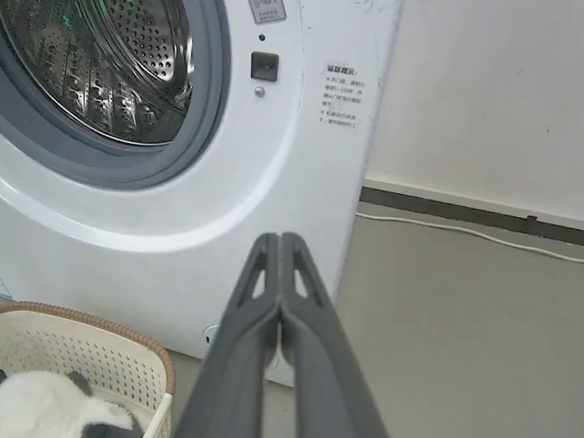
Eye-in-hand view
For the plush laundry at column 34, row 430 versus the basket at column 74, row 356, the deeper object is the basket.
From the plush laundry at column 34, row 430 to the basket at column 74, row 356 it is 0.14 m.
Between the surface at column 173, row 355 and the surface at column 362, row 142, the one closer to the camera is the surface at column 362, row 142.
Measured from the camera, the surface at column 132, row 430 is 0.48 m away.
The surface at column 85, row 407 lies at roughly 0.48 m from the camera.
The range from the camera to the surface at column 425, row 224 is 0.94 m.
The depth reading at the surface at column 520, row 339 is 0.72 m.
